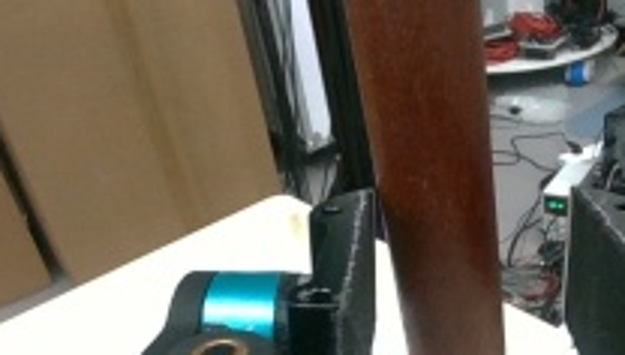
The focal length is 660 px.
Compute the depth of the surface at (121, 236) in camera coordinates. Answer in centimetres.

The depth is 212.4 centimetres.

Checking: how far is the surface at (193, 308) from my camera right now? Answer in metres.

Roughly 0.079 metres from the viewpoint.

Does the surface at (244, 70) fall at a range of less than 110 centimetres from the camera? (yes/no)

No

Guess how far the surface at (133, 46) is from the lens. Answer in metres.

About 2.023 metres.

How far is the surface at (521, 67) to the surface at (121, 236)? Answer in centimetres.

Approximately 182.2 centimetres.

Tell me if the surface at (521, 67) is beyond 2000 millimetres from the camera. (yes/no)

Yes

